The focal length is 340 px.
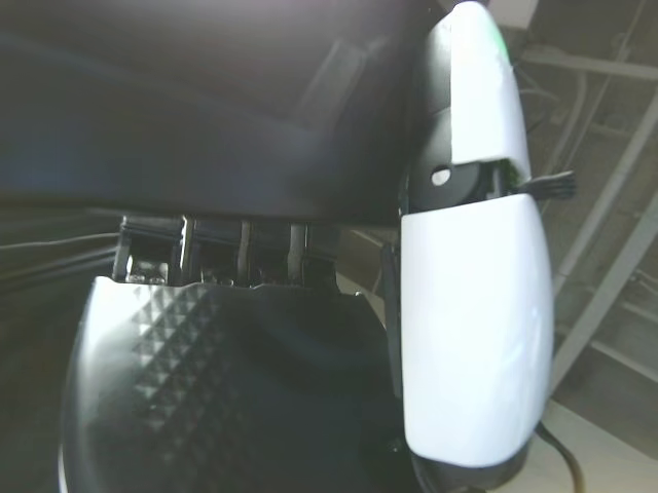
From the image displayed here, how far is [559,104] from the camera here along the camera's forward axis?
6.043 ft

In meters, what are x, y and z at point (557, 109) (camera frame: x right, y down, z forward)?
(1.209, -0.897, 1.859)

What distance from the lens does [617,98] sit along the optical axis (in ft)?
5.467

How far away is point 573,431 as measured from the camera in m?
2.354

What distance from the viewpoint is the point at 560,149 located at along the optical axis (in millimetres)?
1934

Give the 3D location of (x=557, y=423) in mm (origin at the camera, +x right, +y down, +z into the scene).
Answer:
(1566, 1098, 2412)

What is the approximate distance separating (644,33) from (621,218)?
34.87 inches

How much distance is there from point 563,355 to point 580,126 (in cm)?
140.8

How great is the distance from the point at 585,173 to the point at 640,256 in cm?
53.7

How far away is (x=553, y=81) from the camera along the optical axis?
1.806 metres

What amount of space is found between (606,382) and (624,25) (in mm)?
2052

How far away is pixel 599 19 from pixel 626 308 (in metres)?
1.559

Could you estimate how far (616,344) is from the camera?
6.857 ft

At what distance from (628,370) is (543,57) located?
193.5cm

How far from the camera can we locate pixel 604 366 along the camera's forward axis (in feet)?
7.161

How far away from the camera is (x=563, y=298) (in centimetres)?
217.2

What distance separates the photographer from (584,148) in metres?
1.865

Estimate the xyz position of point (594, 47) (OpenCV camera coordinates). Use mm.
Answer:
(1251, -1096, 1618)
